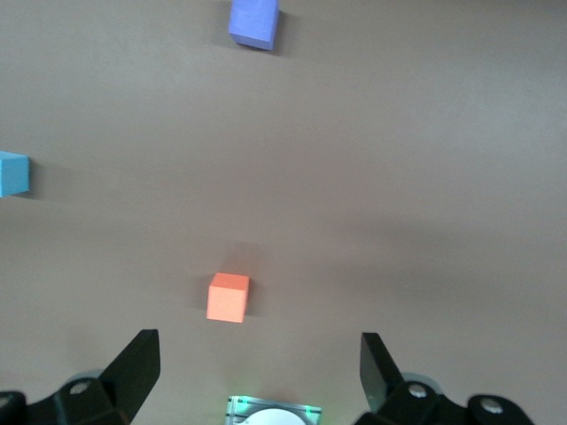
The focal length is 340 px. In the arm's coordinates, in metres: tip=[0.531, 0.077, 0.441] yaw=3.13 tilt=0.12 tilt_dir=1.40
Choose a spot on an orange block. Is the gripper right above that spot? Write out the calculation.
Orange block: at (227, 288)
Spot straight below the gripper: (281, 189)
Gap right in the picture ≈ -0.094 m
Gap up in the picture ≈ -0.161 m
Picture right, in the arm's axes = (cos(yaw), sin(yaw)) = (cos(3.13), sin(3.13)) = (-1.000, 0.012)
Picture up, in the arm's axes = (-sin(yaw), cos(yaw)) = (-0.012, -1.000)
Move = gap right × picture right + gap up × picture up = -0.094 × (-1.000, 0.012) + (-0.161) × (-0.012, -1.000) = (0.096, 0.160) m
Goal = tip + move = (0.531, 0.077) + (0.096, 0.160) = (0.627, 0.237) m
Distance to move = √(0.096² + 0.160²) = 0.187 m
Lined up (within 0.02 m)? 0.187 ≥ 0.02, so no
